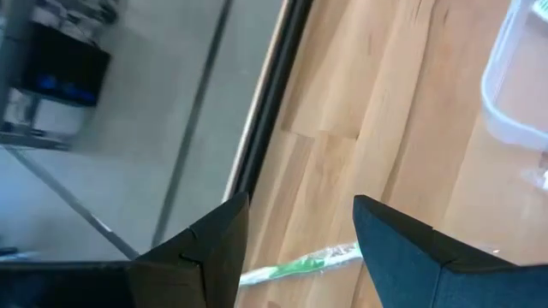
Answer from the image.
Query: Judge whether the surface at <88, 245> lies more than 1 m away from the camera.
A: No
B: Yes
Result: B: Yes
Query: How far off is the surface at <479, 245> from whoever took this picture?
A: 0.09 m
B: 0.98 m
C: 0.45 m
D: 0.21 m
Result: D: 0.21 m
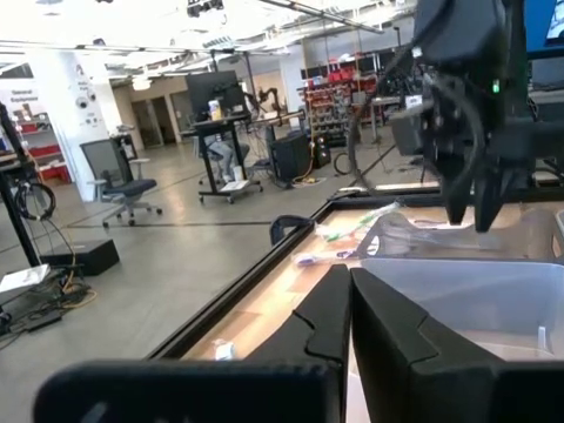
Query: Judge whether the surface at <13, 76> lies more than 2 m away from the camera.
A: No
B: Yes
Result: B: Yes
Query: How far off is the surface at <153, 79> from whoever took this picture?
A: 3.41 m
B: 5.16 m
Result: B: 5.16 m
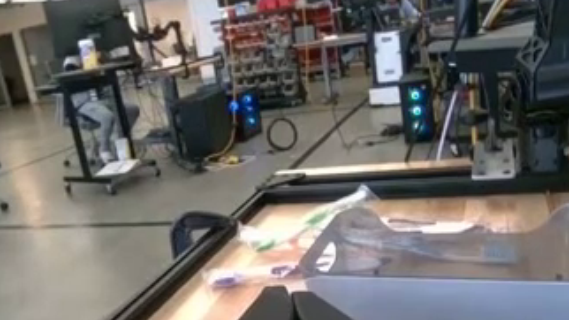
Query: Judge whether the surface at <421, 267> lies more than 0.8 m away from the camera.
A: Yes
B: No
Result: B: No
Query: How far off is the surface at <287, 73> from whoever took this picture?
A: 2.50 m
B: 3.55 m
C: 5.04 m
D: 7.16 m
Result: C: 5.04 m
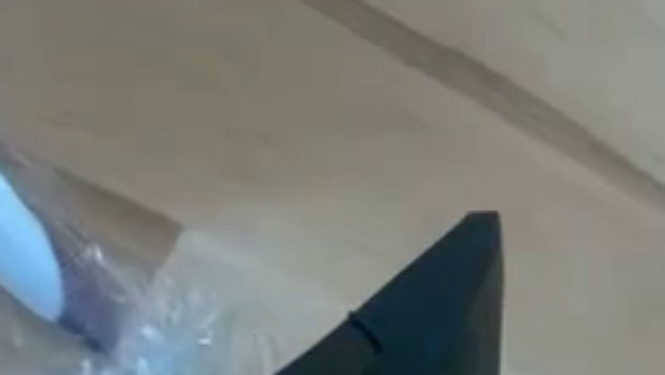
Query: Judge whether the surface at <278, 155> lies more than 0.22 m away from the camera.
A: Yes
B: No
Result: B: No
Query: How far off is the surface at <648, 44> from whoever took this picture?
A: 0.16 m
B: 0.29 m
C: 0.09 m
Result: A: 0.16 m
